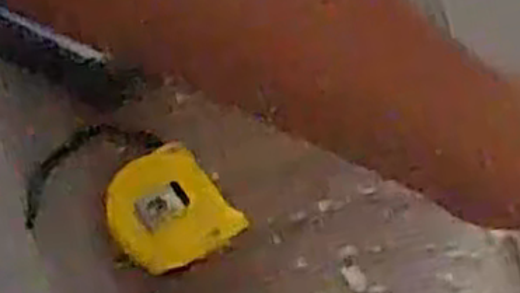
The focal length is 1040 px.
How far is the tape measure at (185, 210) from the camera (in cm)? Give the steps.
Edge pixels: (125, 163), (208, 259)
Physical size ≈ 8.5 cm
Size in the image = sqrt((208 - 125)^2 + (259 - 163)^2) = 127 px
Depth = focal length * physical size / size in the image = 1040 * 8.5 / 127 = 69.6 cm
